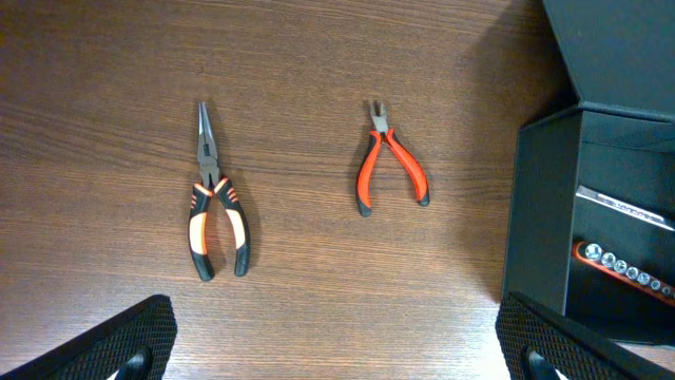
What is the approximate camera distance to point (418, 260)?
337 mm

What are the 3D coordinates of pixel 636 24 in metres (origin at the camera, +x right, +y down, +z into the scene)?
(0.290, -0.161, 0.329)

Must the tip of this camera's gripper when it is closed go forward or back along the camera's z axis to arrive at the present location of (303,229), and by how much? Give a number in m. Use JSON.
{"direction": "forward", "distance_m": 0.236}

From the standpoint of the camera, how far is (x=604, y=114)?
0.27 m

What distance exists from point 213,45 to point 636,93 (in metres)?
0.38

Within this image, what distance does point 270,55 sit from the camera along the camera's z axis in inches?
13.33

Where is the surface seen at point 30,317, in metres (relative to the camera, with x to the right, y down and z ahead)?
(-0.284, 0.116, 0.312)

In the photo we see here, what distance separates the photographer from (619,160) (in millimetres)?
352

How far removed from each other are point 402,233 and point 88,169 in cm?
30.8

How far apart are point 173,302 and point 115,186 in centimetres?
12.3

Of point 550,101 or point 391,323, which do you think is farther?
point 550,101

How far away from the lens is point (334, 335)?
0.33 metres

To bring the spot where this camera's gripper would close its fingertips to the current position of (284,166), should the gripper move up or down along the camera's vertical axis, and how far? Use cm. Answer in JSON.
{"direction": "up", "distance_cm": 5.7}

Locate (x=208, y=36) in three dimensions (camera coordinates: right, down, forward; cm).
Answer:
(-12.8, -15.2, 33.6)

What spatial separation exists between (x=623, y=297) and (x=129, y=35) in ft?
1.83

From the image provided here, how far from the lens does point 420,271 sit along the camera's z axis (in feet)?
1.10

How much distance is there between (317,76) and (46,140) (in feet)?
0.87

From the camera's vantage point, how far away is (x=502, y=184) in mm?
346

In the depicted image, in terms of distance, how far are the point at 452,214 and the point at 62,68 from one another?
40.6 centimetres

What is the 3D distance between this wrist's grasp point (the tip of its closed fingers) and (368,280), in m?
0.24

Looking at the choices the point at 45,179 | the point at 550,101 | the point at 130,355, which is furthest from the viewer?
the point at 550,101

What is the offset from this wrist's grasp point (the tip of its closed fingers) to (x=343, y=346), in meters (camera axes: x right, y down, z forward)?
(0.006, 0.116, 0.233)

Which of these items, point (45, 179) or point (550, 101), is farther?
point (550, 101)

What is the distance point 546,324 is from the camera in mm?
74

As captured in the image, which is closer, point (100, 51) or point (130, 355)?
point (130, 355)

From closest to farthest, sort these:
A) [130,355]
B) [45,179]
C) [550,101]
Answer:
[130,355] → [45,179] → [550,101]

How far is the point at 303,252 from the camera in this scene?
1.084 ft
